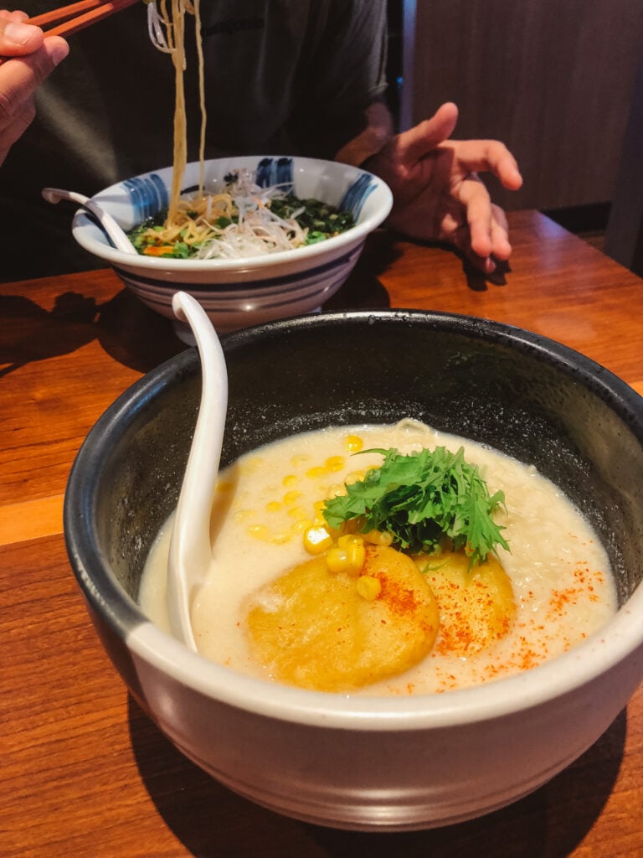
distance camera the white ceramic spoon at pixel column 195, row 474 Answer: roughly 0.399 meters
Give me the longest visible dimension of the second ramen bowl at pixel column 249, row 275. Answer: roughly 0.175 meters
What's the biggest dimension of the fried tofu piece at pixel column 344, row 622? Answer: roughly 0.071 meters
